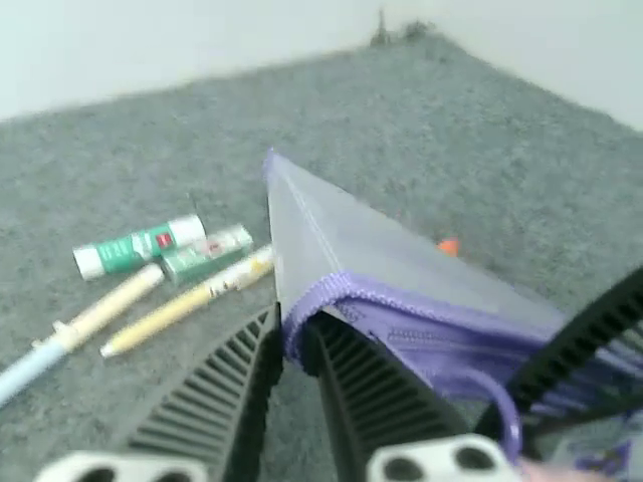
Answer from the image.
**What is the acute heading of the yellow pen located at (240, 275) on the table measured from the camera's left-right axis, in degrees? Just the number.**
45

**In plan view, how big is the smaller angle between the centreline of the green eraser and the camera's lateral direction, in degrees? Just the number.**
37

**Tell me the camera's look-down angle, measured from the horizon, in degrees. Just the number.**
42

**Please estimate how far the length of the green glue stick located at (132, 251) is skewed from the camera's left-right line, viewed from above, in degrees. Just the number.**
33

